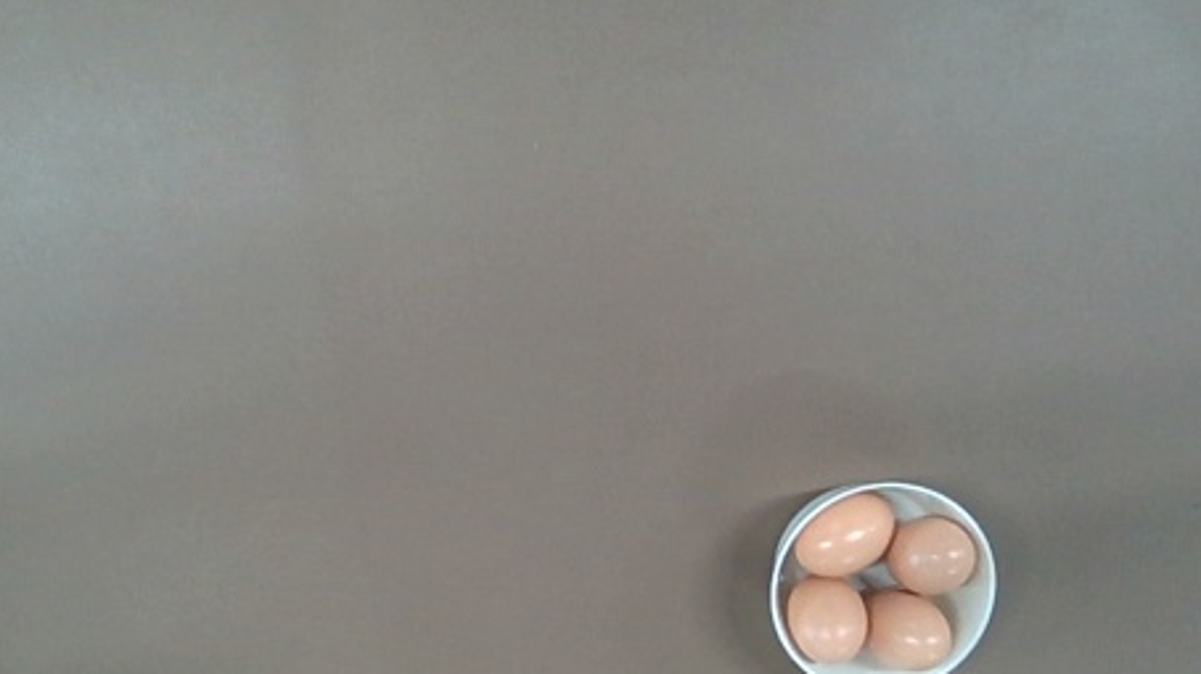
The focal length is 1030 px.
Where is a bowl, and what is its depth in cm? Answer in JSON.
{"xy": [966, 606], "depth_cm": 53.8}
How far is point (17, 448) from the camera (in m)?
0.574
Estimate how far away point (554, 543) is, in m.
0.580
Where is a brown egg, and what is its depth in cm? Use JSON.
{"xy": [847, 535], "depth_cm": 53.5}
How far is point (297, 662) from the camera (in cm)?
59.6
